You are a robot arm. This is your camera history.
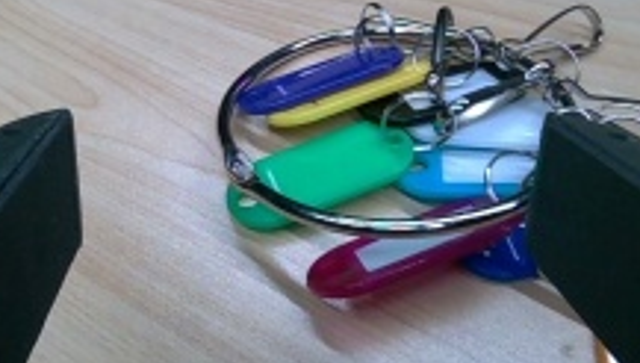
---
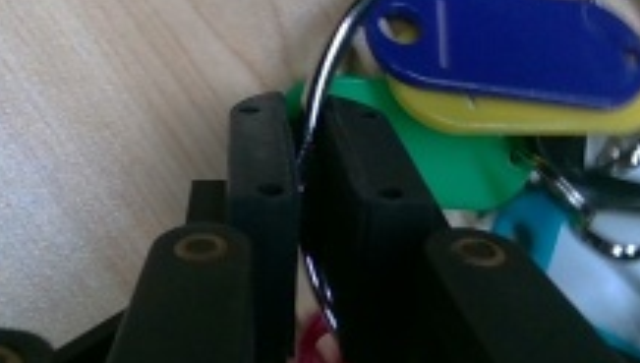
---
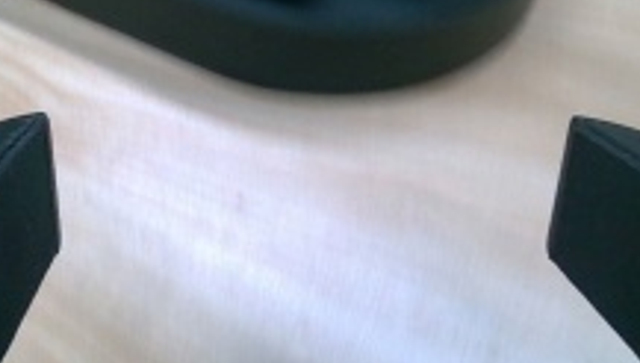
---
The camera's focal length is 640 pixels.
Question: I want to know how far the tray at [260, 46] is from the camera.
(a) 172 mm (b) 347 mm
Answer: a

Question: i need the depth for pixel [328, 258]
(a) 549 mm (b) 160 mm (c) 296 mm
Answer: b

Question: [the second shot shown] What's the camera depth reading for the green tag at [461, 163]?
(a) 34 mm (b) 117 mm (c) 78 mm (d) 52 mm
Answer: b

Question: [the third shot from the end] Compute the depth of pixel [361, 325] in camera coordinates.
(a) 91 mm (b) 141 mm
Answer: b

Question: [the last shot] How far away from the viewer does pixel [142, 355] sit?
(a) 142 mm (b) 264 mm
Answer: a

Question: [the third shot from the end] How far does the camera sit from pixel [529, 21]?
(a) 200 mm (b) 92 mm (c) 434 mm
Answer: a

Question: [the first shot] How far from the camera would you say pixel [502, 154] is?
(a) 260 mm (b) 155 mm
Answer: b

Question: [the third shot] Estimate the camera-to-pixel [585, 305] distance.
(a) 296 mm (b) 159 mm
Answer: b

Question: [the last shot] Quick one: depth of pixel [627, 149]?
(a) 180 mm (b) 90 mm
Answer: b

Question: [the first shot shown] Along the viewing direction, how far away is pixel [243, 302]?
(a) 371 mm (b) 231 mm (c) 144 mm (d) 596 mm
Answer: c

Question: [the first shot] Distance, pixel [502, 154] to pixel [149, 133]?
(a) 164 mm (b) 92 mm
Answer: b

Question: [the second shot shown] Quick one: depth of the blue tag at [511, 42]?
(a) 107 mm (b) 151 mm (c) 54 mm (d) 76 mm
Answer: a

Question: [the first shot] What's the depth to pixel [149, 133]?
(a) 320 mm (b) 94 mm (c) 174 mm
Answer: c

